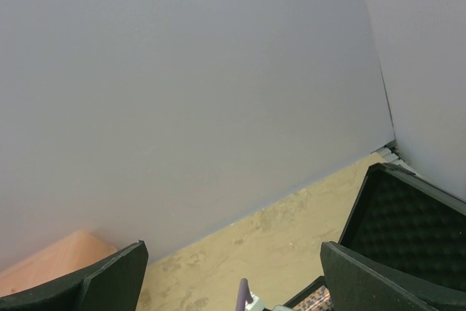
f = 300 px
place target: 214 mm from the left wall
(1) would 2.3 inches of forward travel leave the gripper short of the raised lid near (440, 238)
(Y/N)
Solution: Y
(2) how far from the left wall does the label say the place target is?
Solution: the label puts it at 214 mm from the left wall.
(3) Sideways move to line up with the raised lid near (440, 238), please. (in inches) A rough figure will do.
Solution: 10 to the right
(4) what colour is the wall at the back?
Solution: the wall is a plain pale grey.
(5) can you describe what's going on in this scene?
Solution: the camera looks across a light tan surface that meets plain walls, with two dark gripper fingers poking in from the bottom. there's an open dark case on the right, a peach-coloured boxy thing at the lower left, and a few small items partly visible near the bottom.
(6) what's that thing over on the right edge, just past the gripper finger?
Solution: an open black lid with a bumpy lining
